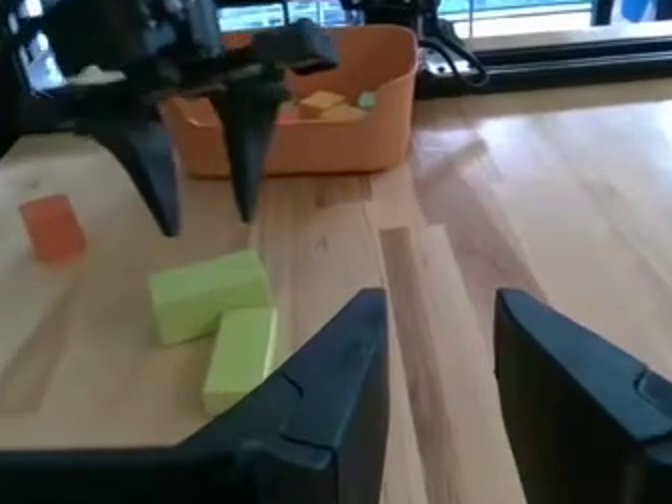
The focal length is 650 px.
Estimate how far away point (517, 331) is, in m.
0.090
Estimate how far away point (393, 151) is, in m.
0.505
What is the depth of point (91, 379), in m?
0.333
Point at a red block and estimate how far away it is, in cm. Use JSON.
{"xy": [53, 229], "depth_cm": 42.1}
